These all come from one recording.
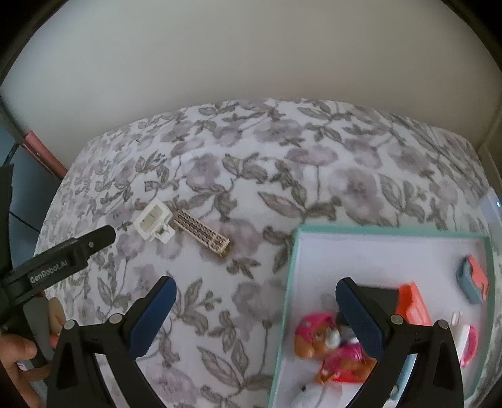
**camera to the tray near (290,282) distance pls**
15.8 centimeters

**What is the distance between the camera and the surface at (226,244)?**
20.1 centimeters

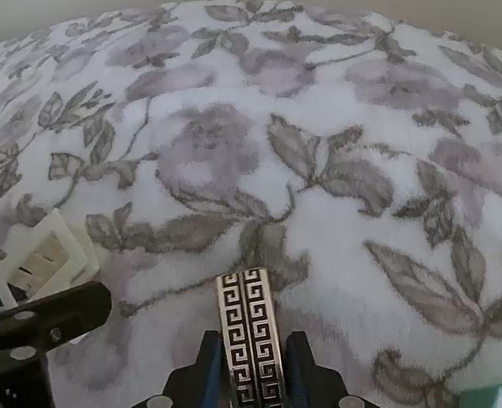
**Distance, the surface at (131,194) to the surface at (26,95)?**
22.1 centimeters

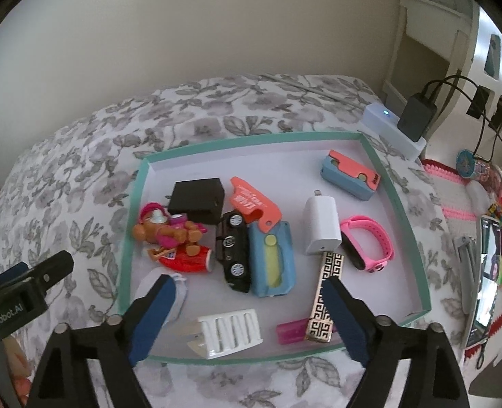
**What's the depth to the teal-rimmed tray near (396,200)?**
19.2 centimeters

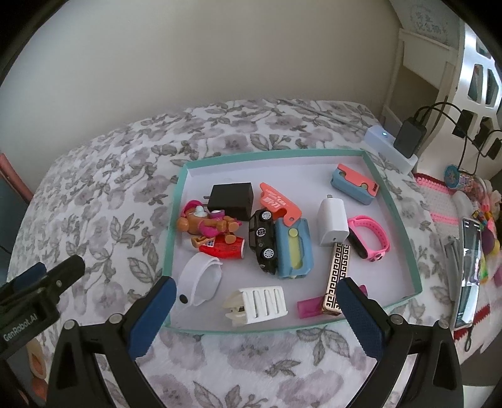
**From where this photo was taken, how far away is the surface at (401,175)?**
27.3 centimeters

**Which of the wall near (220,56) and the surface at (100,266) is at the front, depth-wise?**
the surface at (100,266)

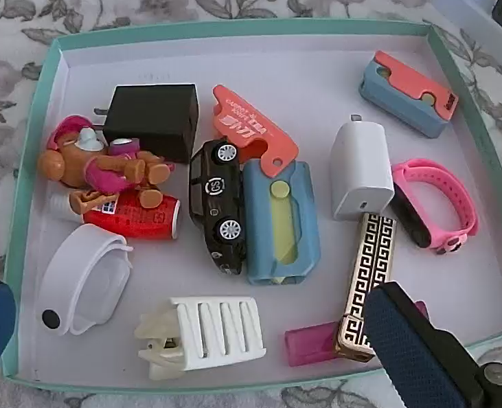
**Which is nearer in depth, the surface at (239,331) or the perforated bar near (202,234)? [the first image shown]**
the surface at (239,331)

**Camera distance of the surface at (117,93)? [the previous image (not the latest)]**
38.7 centimeters

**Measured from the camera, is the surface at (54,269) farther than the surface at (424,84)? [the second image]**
no

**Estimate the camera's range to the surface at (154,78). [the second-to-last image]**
37.9 centimeters

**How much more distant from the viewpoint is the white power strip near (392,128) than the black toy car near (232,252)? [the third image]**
8.8 centimeters

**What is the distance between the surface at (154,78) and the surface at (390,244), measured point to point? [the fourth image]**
65.8 centimeters

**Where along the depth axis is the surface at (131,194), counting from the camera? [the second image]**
17.0 centimeters

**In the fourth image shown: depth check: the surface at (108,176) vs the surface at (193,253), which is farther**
the surface at (108,176)

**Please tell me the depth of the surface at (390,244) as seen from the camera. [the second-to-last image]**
21.1 centimeters

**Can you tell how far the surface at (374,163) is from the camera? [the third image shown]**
22.7 centimeters

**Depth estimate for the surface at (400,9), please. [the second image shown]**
25.8 centimeters

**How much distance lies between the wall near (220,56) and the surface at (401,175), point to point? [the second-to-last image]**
49.5 centimeters

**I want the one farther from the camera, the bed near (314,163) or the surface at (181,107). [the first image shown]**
the surface at (181,107)

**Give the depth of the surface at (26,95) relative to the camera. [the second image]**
27.3 centimeters

